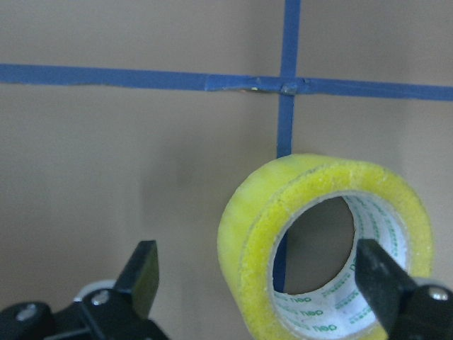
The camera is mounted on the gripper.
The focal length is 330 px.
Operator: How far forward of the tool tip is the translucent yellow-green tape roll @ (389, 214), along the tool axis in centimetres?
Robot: 2.4 centimetres
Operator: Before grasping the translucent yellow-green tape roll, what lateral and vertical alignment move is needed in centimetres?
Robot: 7.3 centimetres to the right and 1.0 centimetres up
